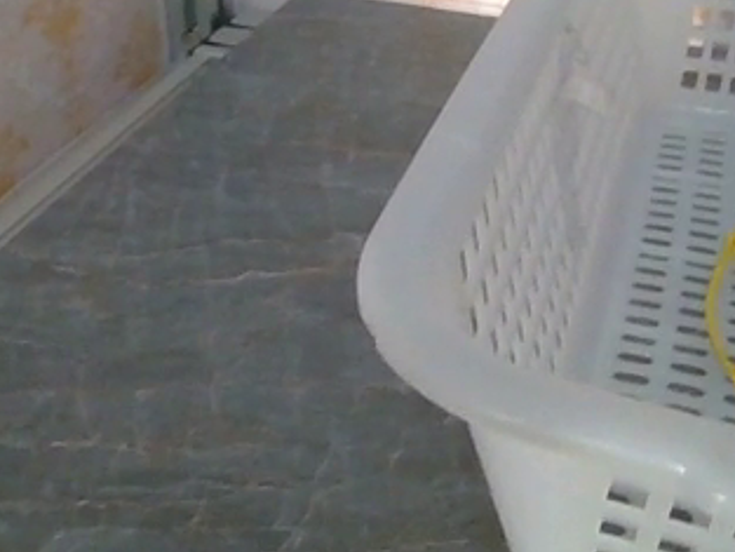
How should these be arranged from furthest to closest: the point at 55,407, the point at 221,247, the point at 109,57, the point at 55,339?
1. the point at 109,57
2. the point at 221,247
3. the point at 55,339
4. the point at 55,407

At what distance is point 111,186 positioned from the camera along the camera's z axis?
0.38 metres

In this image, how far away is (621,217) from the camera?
348mm

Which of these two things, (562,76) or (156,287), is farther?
(156,287)

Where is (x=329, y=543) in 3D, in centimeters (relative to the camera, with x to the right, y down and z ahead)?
(-1.0, 6.9, 24.5)

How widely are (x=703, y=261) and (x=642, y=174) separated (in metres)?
0.06

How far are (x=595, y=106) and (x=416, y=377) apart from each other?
213 mm

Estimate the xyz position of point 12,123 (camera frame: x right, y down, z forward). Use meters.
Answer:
(-0.178, -0.076, 0.450)

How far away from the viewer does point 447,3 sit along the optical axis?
0.54 meters

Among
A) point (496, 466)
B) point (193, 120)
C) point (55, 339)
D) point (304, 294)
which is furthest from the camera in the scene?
point (193, 120)

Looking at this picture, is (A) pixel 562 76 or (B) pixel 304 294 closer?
(A) pixel 562 76

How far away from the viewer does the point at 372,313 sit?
0.16 meters

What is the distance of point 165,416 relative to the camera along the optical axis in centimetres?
27.8

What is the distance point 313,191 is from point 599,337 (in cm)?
13.6

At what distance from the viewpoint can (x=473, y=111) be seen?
215 millimetres

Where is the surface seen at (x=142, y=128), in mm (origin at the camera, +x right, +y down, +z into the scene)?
(-104, -68, 418)

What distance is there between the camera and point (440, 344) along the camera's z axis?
15.0 cm

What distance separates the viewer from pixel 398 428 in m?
0.28

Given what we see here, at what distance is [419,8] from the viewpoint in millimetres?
540

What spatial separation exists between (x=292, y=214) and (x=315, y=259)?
0.03 m

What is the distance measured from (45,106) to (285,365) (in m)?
0.26

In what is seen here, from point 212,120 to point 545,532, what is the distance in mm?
286
